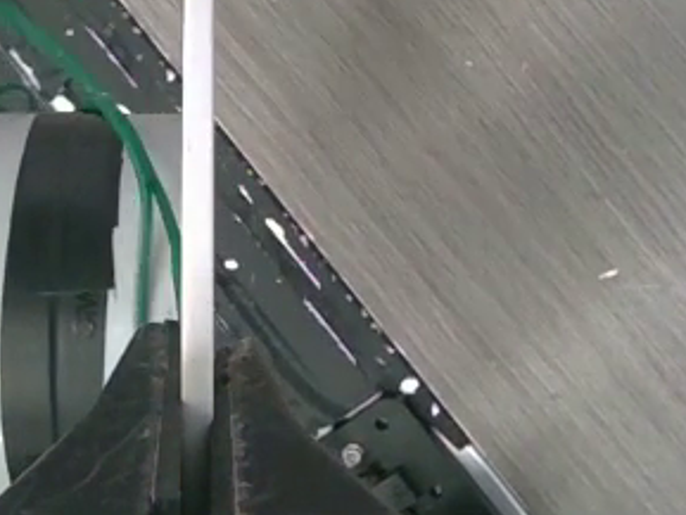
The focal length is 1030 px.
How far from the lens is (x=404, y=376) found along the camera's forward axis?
49.8 cm

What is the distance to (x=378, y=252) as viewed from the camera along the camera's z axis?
0.487m

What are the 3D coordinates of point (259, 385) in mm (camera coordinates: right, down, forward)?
(-9, 14, 114)

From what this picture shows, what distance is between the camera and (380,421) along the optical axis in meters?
0.492

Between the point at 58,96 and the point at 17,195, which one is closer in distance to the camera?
the point at 17,195

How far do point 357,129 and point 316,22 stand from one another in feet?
0.172

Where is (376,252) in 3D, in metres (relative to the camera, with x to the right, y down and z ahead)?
(0.014, -0.003, 0.488)

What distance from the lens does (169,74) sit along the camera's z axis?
1.593ft

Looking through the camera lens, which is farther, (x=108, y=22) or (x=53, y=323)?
(x=108, y=22)

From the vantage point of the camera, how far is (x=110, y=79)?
49.1 centimetres

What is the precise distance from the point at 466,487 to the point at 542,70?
0.638 feet

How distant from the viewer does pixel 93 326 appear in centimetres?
16.7

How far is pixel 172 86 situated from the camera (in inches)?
19.13

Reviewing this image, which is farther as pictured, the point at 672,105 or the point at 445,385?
the point at 445,385

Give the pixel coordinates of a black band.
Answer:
(72,245)

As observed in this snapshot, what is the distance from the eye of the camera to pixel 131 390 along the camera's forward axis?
110 millimetres

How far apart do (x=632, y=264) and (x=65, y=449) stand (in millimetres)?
405

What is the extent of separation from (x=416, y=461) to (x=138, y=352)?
0.382 meters
